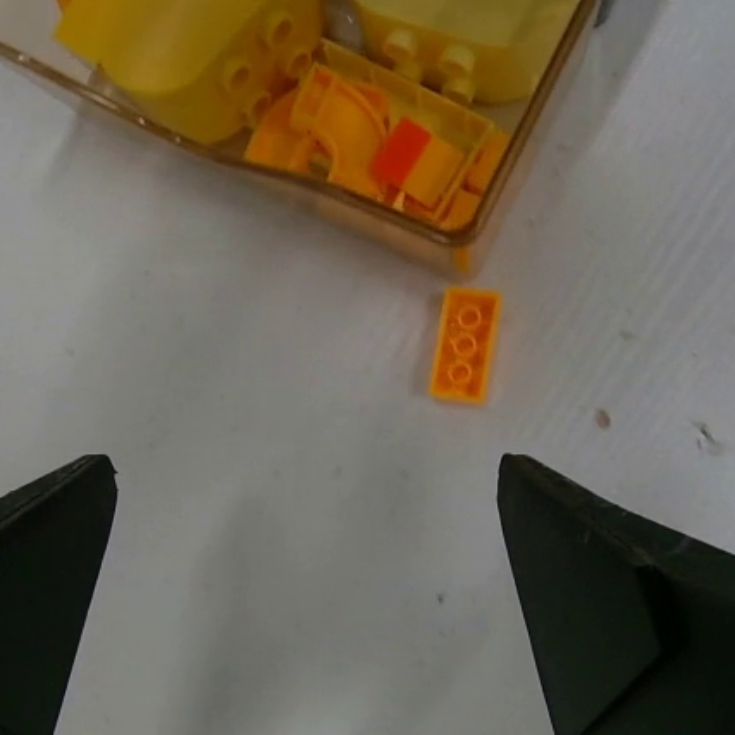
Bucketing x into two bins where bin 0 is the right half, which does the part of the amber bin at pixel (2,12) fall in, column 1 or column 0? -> Column 1
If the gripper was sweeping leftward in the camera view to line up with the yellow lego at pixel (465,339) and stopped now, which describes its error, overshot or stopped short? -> Overshot
